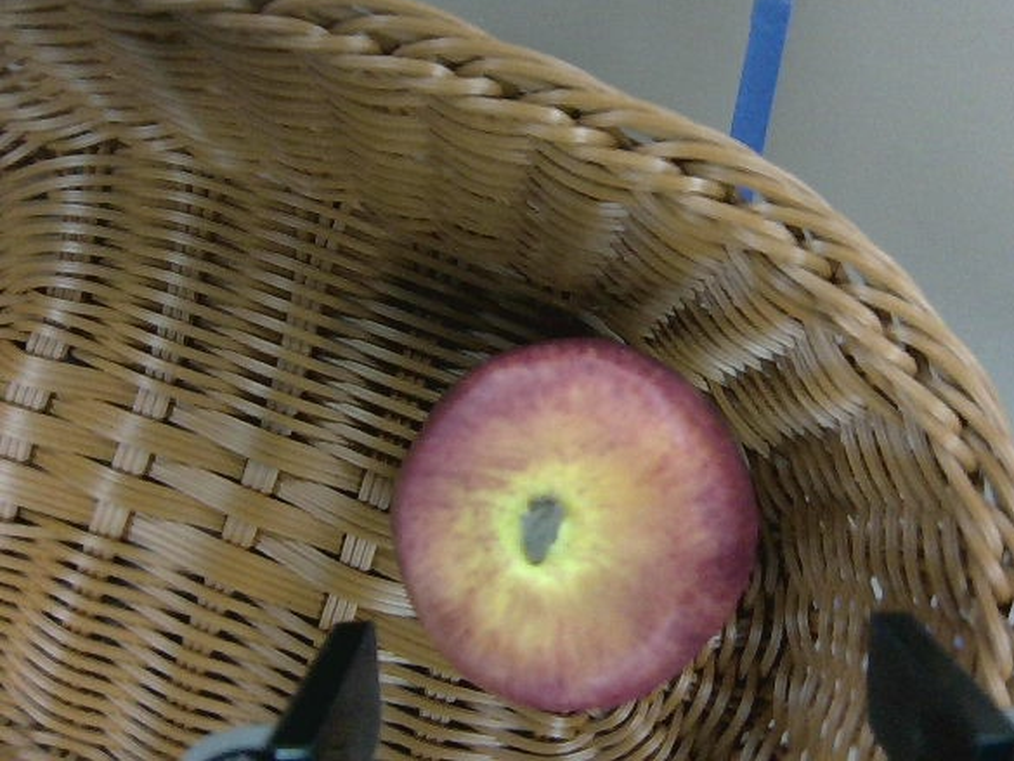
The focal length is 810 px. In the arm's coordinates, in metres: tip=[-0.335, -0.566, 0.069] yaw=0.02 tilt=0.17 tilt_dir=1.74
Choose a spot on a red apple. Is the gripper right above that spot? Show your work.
Red apple: pixel (576, 522)
Spot straight below the gripper: (617, 632)
Offset right in the picture ≈ -0.008 m
Offset up in the picture ≈ 0.022 m
Picture right, in the arm's axes = (cos(yaw), sin(yaw)) = (cos(0.02), sin(0.02)) = (1.000, 0.020)
Picture up, in the arm's axes = (-sin(yaw), cos(yaw)) = (-0.020, 1.000)
Move = offset right × picture right + offset up × picture up = -0.008 × (1.000, 0.020) + 0.022 × (-0.020, 1.000) = (-0.008, 0.022) m
Target = tip + move = (-0.335, -0.566) + (-0.008, 0.022) = (-0.343, -0.544) m
Distance to move = √((-0.008)² + 0.022²) = 0.023 m
Lined up (within 0.02 m)? 0.023 ≥ 0.02, so no
